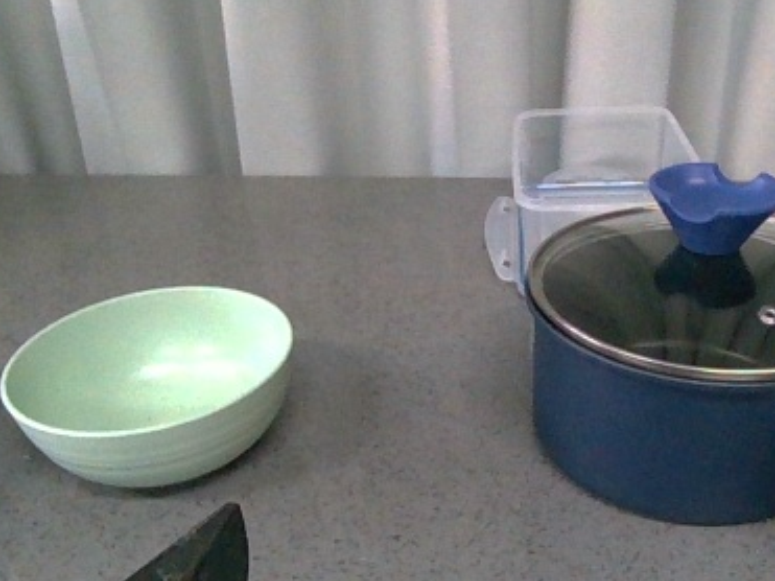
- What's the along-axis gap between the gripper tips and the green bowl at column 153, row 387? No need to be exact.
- The green bowl at column 153, row 387 is 12 inches ahead.
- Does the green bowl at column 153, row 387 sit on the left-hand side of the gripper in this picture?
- yes
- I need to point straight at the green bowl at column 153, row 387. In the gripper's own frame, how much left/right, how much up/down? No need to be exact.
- The gripper should go 8 inches to the left and 7 inches down.
